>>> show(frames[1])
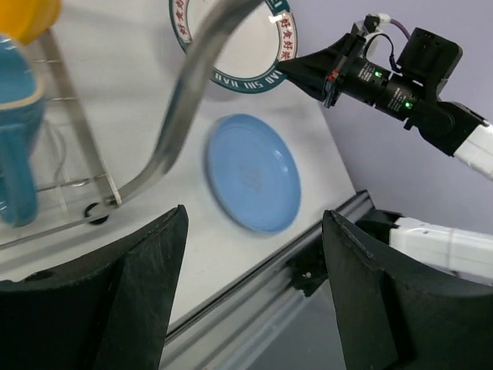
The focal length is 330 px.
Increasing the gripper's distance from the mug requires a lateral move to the right.
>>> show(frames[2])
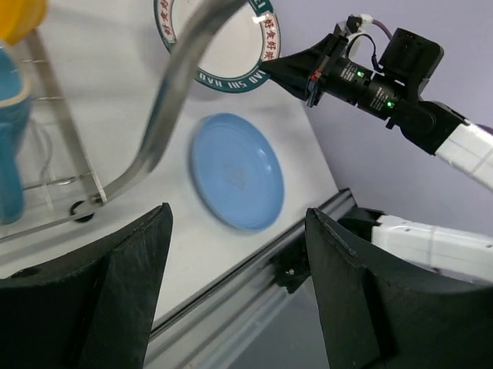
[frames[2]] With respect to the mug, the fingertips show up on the right side of the frame.
